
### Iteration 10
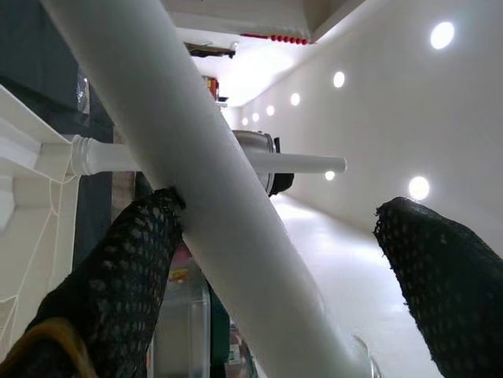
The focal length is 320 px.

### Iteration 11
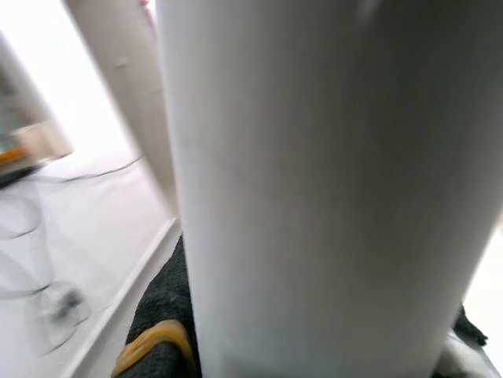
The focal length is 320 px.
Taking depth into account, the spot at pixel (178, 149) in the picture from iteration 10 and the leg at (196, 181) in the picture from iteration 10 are 0.010 meters apart.
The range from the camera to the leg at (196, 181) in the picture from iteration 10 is 0.089 meters.

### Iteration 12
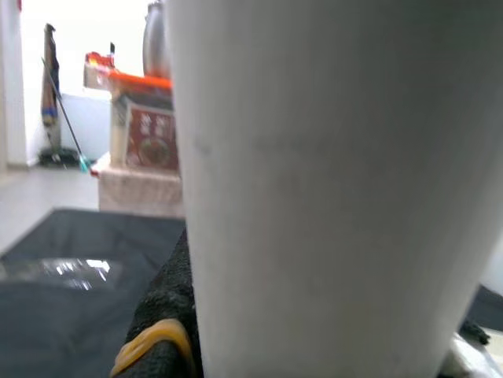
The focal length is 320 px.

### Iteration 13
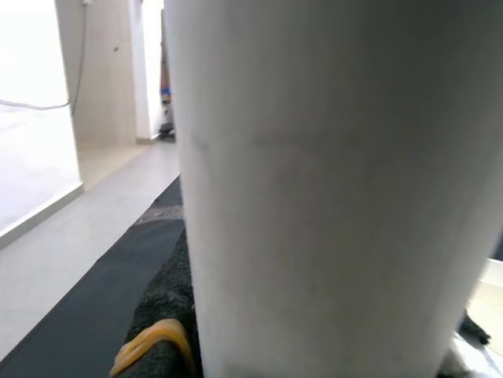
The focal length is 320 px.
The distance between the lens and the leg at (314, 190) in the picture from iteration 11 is 0.048 meters.
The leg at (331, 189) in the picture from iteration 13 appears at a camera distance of 0.046 meters.
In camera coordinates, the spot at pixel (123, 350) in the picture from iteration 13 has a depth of 0.061 meters.
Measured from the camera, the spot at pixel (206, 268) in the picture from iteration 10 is 0.099 meters away.
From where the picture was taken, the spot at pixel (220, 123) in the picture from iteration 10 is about 0.097 meters away.
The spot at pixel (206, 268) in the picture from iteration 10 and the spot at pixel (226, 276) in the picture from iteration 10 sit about 0.007 meters from each other.
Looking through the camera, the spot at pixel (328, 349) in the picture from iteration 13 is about 0.058 meters away.
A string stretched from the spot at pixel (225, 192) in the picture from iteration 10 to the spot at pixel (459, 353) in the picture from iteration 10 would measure 0.064 meters.
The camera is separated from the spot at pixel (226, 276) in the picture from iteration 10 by 0.096 meters.
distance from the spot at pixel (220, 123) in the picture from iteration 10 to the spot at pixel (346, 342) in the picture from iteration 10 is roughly 0.081 meters
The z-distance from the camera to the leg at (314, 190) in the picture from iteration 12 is 0.047 meters.
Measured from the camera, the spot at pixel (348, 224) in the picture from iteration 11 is 0.049 meters away.
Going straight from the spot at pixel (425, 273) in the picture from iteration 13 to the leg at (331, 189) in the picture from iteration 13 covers 0.022 meters.
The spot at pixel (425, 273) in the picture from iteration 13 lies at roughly 0.051 meters from the camera.
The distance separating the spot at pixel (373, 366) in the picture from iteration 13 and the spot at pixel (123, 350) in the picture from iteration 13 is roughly 0.048 meters.
